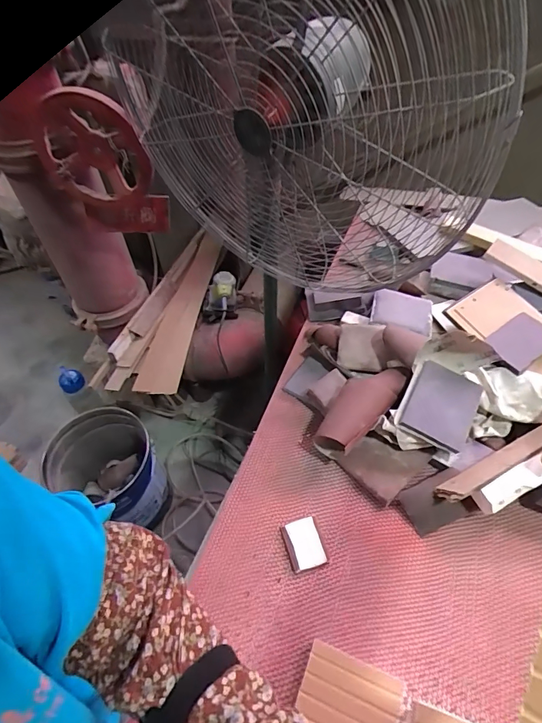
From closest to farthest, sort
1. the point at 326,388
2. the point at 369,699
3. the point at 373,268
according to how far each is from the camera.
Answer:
the point at 369,699 < the point at 326,388 < the point at 373,268

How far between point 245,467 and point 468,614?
0.367 m

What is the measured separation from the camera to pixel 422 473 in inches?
25.58

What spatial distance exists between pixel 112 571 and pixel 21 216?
1434mm

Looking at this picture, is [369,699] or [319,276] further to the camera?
[319,276]

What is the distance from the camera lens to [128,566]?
1.026 ft

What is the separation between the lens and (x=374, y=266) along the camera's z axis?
1.024 metres

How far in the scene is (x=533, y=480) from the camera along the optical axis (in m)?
0.567

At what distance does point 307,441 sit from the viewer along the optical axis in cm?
70.5

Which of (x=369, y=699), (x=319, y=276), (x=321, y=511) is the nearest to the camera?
(x=369, y=699)

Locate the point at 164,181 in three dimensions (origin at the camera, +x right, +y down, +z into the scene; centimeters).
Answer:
(-23.2, -39.1, 89.0)

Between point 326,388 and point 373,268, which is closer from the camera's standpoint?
point 326,388

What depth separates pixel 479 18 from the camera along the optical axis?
25.89 inches

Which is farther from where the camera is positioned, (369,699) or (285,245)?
(285,245)

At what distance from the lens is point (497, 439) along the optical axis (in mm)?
665

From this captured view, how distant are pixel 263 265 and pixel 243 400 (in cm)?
76.7

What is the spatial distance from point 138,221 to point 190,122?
0.967 feet

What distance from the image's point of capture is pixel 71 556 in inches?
10.46

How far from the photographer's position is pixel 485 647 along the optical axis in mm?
517

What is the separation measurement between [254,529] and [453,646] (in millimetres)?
296

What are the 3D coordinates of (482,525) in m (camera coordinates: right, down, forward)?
(0.313, 0.243, 0.605)

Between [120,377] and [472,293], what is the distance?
94.2cm

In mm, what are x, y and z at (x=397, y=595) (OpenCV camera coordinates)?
(173, 320, 561)
